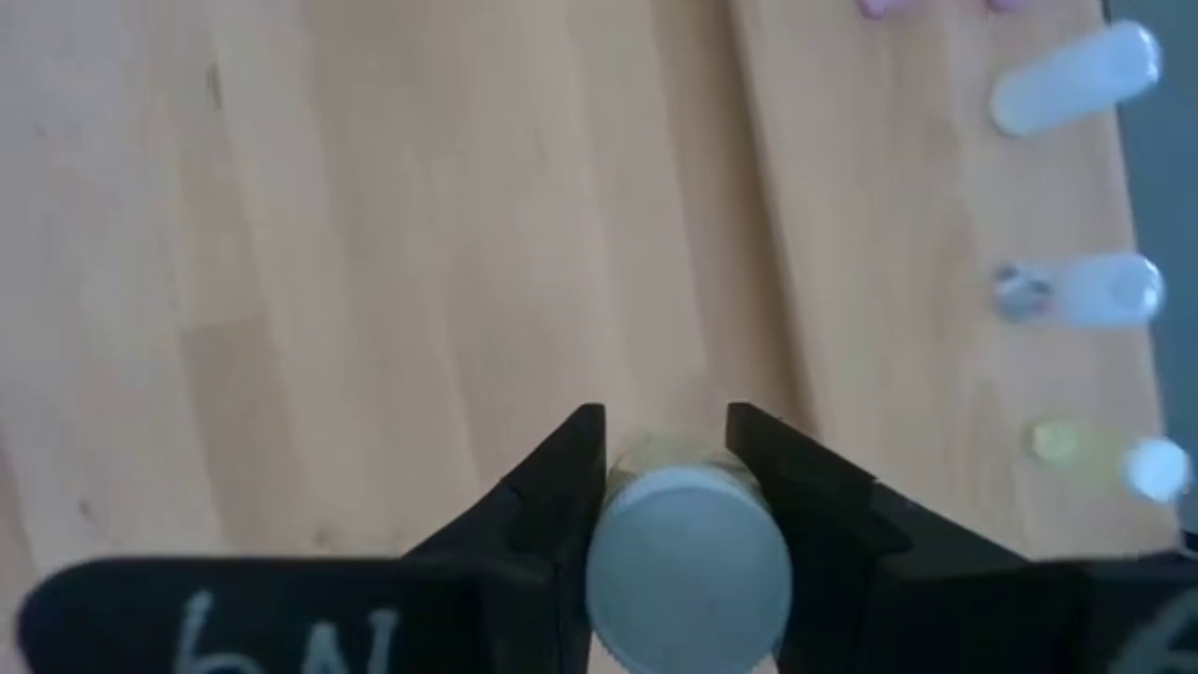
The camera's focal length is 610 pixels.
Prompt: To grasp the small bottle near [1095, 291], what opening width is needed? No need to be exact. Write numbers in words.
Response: three centimetres

